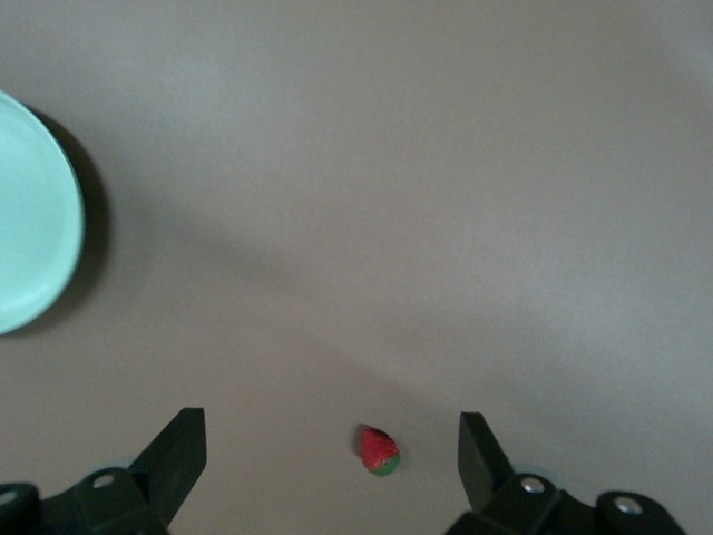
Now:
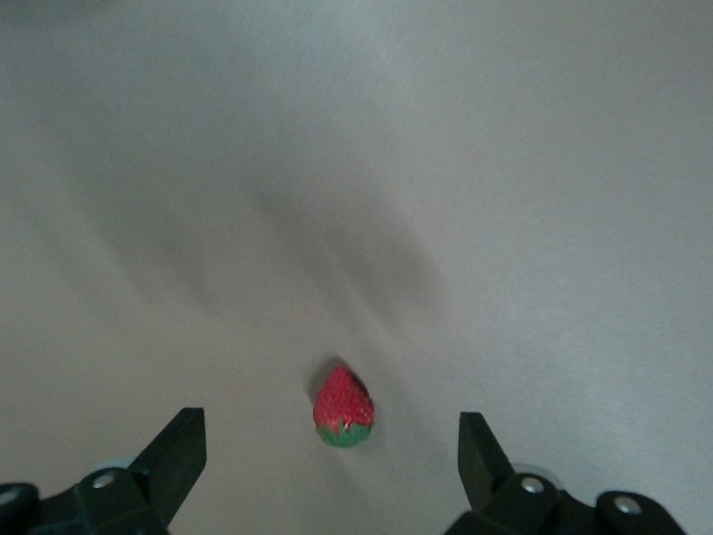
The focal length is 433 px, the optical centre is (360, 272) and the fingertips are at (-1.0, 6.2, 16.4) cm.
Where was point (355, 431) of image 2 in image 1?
[390, 462]
